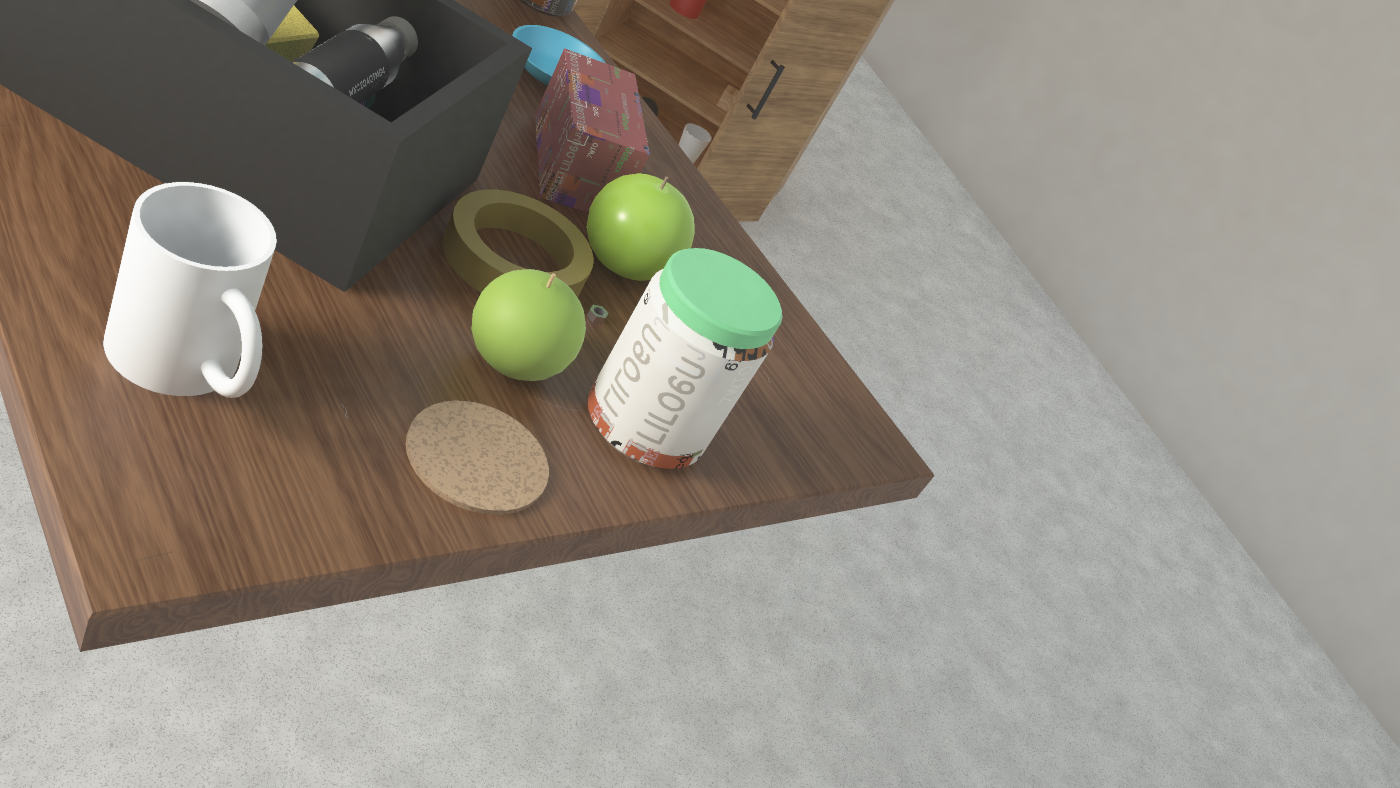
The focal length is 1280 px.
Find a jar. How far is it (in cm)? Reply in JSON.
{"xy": [684, 358], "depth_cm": 77.5}
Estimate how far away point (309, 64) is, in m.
0.805
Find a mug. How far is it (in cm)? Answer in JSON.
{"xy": [186, 300], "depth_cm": 65.8}
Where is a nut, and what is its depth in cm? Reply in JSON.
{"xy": [597, 314], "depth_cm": 92.0}
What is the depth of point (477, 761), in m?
1.620
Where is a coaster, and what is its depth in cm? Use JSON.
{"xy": [477, 457], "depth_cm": 76.5}
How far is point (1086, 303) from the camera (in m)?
3.305
